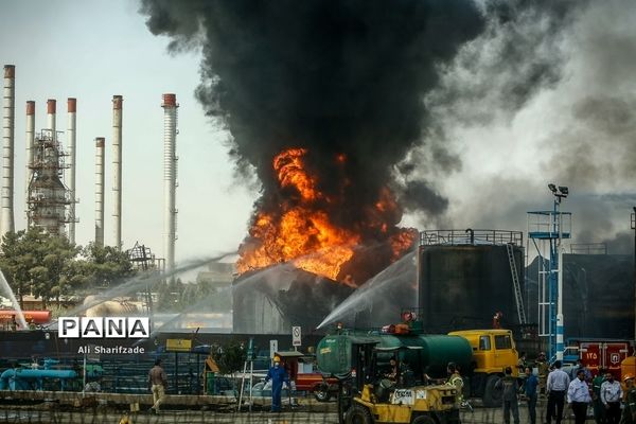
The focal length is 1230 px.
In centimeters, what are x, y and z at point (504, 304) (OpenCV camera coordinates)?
(923, 460, 6106)

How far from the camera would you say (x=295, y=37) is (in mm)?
76125

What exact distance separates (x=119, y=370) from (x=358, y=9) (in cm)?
3918

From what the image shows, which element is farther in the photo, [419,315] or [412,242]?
[412,242]

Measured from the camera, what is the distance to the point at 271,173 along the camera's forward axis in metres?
78.1

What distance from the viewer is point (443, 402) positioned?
29.1m

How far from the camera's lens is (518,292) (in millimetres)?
60906

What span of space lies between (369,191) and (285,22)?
11726 millimetres

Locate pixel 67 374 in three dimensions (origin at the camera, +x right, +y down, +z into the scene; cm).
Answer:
(-822, 534, 4038)

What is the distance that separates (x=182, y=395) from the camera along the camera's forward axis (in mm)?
38156

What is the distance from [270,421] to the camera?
3284 cm

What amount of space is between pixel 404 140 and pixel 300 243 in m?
9.21

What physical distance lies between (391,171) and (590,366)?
34.0 meters

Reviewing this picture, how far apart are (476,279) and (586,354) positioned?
1476 centimetres

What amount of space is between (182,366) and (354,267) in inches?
1142

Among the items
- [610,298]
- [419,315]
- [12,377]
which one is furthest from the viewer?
[610,298]

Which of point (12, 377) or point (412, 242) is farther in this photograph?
point (412, 242)

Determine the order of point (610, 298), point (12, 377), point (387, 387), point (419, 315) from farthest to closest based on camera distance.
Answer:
1. point (610, 298)
2. point (419, 315)
3. point (12, 377)
4. point (387, 387)

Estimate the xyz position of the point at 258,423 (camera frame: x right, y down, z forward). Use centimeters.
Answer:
(-158, 560, 3256)

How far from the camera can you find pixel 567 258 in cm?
7375

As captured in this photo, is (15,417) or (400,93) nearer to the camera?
(15,417)

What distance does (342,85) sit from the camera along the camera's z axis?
76375 mm

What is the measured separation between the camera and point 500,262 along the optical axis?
200 ft
